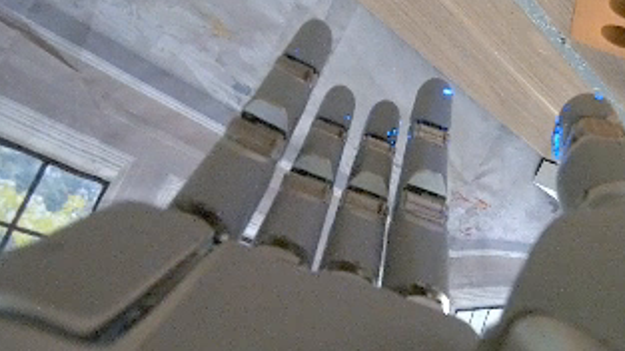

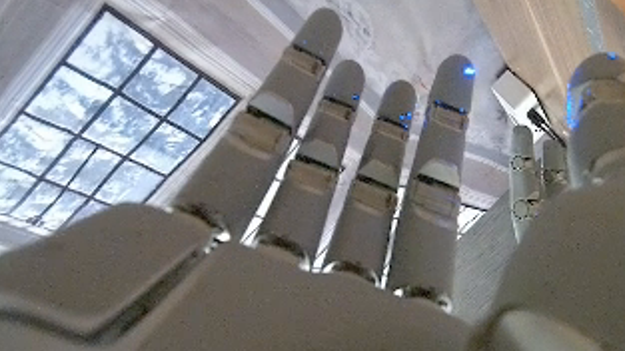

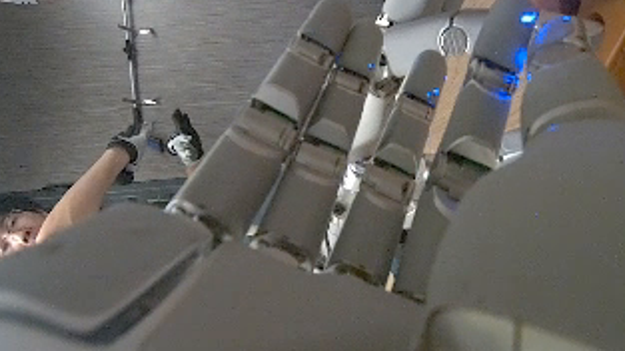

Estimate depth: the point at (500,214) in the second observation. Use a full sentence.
The scene depth at the point at (500,214) in the second observation is 105 centimetres.
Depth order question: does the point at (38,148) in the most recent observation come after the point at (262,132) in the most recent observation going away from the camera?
Yes
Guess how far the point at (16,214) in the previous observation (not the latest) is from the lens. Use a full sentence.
Relative to the camera, the point at (16,214) in the previous observation (not the latest) sits at a depth of 57 centimetres.
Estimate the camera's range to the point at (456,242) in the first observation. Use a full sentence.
Along the camera's viewing axis, the point at (456,242) in the first observation is 75 centimetres out.
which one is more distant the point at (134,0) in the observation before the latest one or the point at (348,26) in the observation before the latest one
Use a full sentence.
Comparing the point at (134,0) in the observation before the latest one with the point at (348,26) in the observation before the latest one, the object at greater depth is the point at (348,26) in the observation before the latest one.
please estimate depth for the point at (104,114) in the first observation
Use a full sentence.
The range from the camera to the point at (104,114) in the first observation is 47 centimetres.
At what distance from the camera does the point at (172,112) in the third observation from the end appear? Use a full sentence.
The estimated depth of the point at (172,112) in the third observation from the end from the camera is 49 centimetres.
